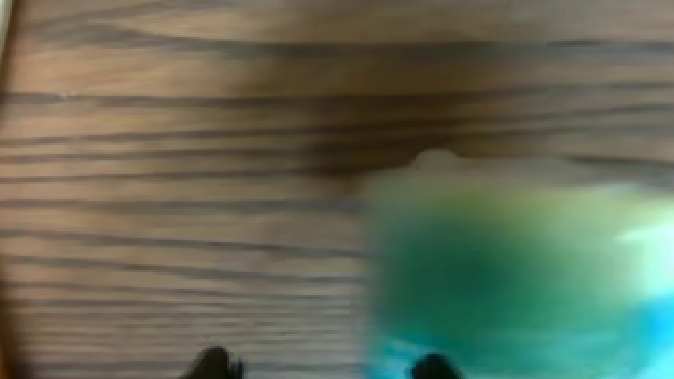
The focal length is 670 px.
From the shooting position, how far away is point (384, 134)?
0.421ft

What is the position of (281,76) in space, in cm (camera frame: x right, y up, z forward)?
(-1.1, 2.2, 12.9)

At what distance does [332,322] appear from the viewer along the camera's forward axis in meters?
0.139

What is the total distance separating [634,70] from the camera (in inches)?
4.68

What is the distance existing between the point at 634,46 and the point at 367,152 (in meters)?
0.053

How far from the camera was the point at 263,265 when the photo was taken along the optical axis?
0.453 feet

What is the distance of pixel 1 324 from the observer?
15.1 centimetres

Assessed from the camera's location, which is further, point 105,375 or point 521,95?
point 105,375

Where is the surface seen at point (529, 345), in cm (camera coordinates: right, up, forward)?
(3.5, -2.8, 12.2)

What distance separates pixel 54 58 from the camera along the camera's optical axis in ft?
0.442

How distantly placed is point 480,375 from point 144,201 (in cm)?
7.5

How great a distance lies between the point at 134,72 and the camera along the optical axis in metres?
0.133

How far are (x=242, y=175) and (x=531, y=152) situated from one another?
0.057 meters

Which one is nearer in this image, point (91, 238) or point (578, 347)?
point (578, 347)

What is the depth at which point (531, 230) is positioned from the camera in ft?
0.396

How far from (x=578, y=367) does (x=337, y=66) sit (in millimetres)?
71

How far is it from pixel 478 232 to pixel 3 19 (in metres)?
0.101

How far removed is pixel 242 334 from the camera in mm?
143

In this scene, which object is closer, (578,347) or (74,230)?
(578,347)

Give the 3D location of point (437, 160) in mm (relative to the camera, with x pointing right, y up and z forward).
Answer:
(19, 6, 128)
